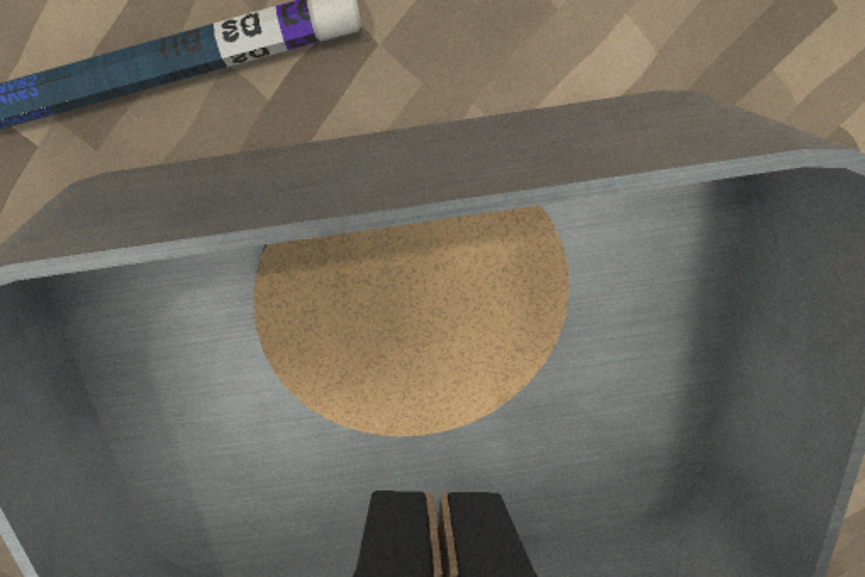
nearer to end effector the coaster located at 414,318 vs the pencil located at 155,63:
The coaster.
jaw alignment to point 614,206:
Right 5.5 cm / up 2.9 cm.
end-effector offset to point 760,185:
Right 9.0 cm / up 3.6 cm / forward 9.4 cm.
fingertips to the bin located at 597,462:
13.8 cm.
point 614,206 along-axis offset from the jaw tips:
9.8 cm.
